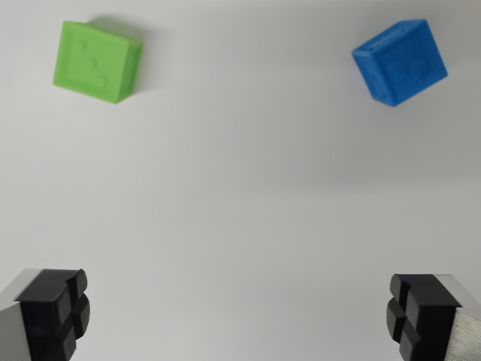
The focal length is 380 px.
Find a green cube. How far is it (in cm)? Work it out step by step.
Pixel: (98, 60)
Edges: (58, 50), (136, 74)
Apparent size = sqrt((136 - 58)^2 + (74 - 50)^2) = 82 px
Actual size: about 7.0 cm
Distance from the camera = focal length * actual size / apparent size = 380 * 7.0 / 82 = 32.4 cm
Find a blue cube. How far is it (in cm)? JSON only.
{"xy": [400, 62], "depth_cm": 33.5}
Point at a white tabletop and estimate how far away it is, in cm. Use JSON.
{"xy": [240, 188], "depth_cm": 41.9}
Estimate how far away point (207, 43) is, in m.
0.37
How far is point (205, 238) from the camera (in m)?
0.44
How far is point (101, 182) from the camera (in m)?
0.41
